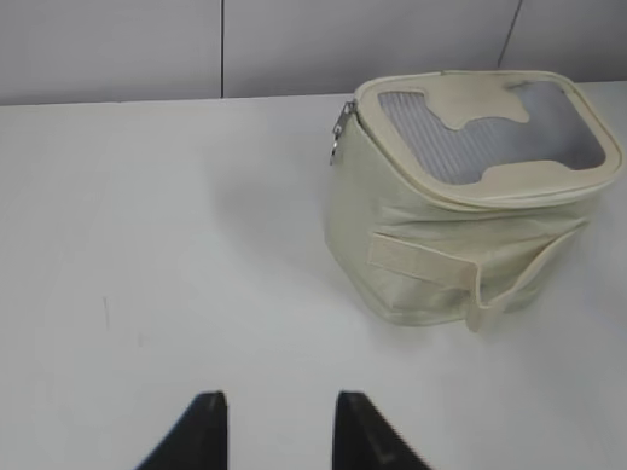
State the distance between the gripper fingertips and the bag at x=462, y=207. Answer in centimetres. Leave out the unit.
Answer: 30.0
